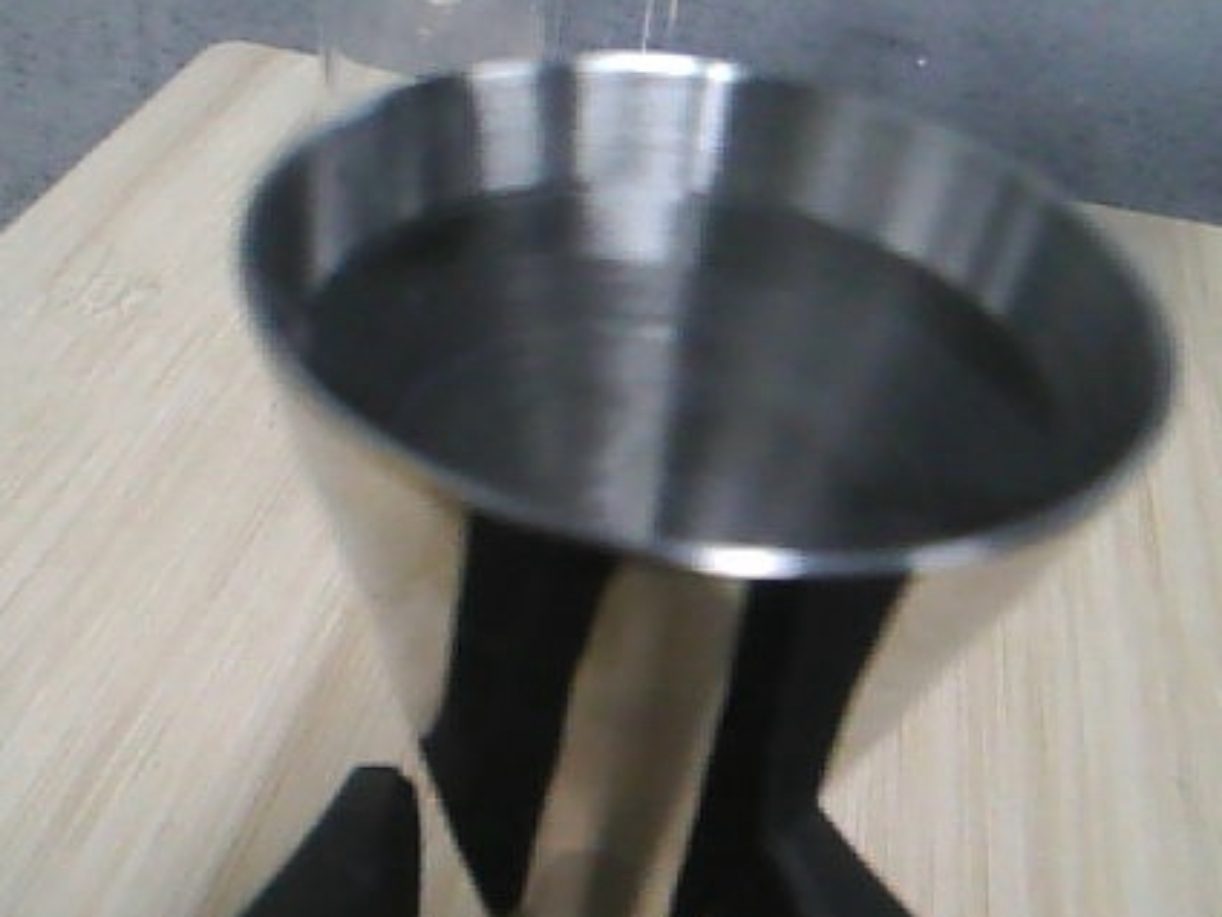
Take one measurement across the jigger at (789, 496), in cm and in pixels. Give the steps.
True size ≈ 4.2 cm
Endpoints: (372, 609), (1168, 395)
Size in pixels = √((1168 − 372)² + (609 − 395)²) = 824 px
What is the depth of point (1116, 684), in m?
0.21
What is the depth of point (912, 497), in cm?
8.9
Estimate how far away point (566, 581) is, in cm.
6.1
